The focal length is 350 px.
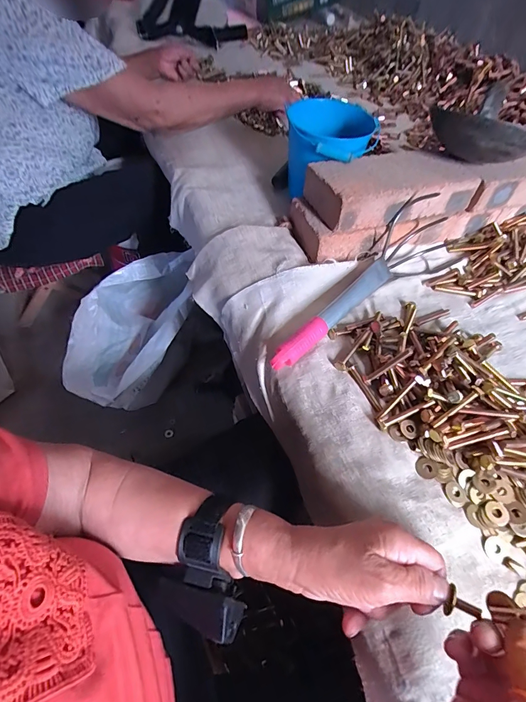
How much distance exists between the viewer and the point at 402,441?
0.379 meters

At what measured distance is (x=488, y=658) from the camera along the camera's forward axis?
0.242m

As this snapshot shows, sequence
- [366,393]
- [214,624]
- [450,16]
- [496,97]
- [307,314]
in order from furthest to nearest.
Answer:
[450,16] → [496,97] → [307,314] → [366,393] → [214,624]

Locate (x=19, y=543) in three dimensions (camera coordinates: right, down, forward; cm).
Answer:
(-14.0, 11.1, 20.4)

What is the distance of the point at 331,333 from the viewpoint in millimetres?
452

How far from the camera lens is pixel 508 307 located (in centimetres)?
51.6

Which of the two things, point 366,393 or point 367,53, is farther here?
point 367,53

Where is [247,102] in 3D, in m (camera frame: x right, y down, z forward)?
(-0.031, -0.498, 0.709)

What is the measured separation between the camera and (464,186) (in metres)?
0.516

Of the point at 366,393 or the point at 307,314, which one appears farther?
the point at 307,314

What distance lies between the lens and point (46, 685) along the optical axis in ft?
0.603

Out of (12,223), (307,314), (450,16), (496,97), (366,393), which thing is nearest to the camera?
(366,393)

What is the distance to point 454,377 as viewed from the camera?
1.315 ft

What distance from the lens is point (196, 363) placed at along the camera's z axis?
39.26 inches

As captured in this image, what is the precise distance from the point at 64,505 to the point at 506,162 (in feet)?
2.291

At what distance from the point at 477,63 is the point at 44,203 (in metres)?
1.063

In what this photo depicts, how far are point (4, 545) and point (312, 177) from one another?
540 mm

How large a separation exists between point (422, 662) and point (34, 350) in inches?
44.82

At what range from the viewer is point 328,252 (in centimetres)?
51.1

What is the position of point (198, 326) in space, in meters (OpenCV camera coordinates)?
(-0.179, -0.069, 0.986)

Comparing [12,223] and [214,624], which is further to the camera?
[12,223]

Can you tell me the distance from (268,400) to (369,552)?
0.226 metres

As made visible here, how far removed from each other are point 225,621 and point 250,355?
281mm
